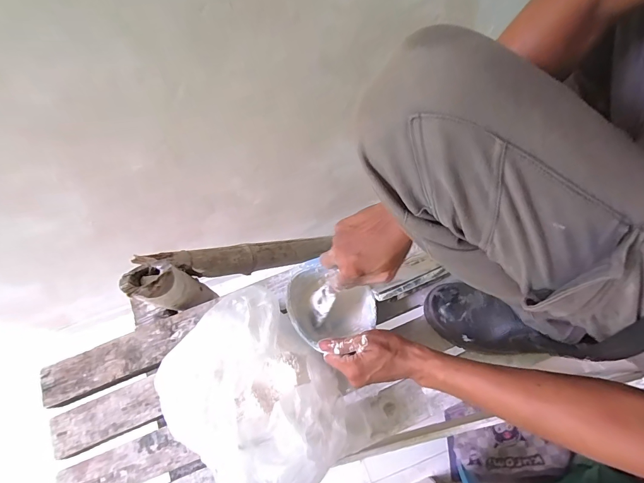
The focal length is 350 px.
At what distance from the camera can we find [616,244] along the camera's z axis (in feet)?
0.760

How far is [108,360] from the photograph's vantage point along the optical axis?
540 millimetres

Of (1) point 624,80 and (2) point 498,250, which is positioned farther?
(1) point 624,80

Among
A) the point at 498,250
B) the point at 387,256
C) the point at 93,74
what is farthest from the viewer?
the point at 93,74

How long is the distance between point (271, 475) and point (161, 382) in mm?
213

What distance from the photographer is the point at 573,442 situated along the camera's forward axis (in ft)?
1.104

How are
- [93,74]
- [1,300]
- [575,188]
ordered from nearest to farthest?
1. [575,188]
2. [93,74]
3. [1,300]

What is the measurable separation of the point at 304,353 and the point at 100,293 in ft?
3.911

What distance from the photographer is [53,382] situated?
1.746 ft

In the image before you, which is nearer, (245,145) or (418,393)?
(418,393)

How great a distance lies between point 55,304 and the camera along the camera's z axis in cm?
129.7

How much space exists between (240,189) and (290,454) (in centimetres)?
77.5

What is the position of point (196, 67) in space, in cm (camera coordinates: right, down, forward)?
(-23.8, -32.8, 69.1)

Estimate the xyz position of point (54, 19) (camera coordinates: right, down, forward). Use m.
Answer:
(-0.391, -0.323, 0.544)

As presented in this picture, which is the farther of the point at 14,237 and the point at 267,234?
the point at 267,234

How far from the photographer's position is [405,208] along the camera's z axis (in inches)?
10.52

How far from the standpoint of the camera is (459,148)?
0.719ft

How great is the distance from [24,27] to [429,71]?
630 mm

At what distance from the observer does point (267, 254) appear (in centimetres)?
73.6

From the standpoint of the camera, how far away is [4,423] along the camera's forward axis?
59.68 inches

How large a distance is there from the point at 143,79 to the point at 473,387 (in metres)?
0.744

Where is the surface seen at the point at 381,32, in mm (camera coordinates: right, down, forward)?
(117, -408, 709)

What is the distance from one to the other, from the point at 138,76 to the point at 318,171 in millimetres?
552
